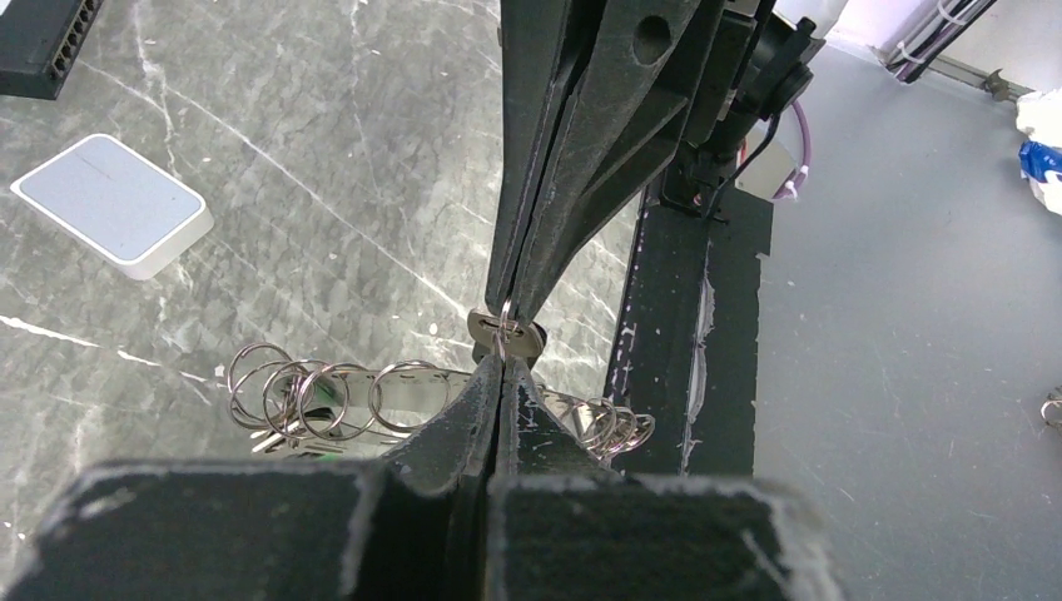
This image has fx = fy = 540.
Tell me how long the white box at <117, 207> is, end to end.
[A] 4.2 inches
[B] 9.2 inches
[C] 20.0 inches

[A] 4.2 inches

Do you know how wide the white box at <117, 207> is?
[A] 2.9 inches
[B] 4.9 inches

[A] 2.9 inches

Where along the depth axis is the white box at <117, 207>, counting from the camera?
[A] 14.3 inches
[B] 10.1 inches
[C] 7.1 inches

[A] 14.3 inches

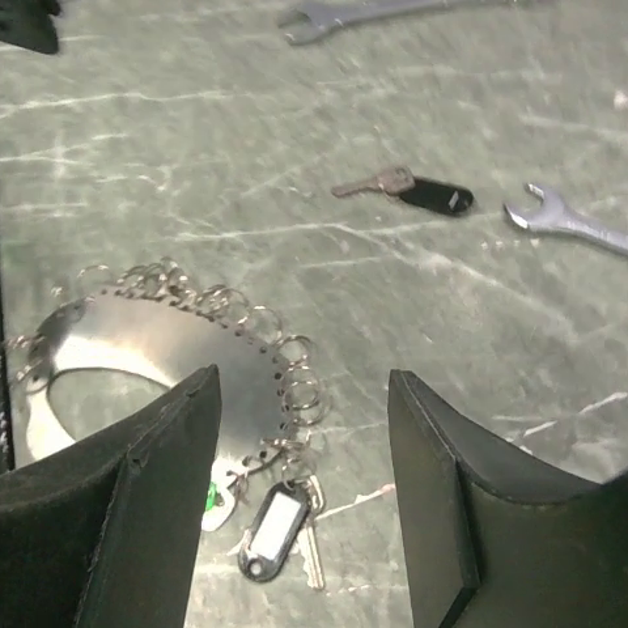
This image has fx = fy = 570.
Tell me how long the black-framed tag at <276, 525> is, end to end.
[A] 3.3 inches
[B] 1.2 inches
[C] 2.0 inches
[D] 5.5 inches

[C] 2.0 inches

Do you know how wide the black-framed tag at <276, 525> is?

0.9 inches

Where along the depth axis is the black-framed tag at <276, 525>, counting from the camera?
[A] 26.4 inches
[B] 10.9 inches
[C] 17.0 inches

[B] 10.9 inches

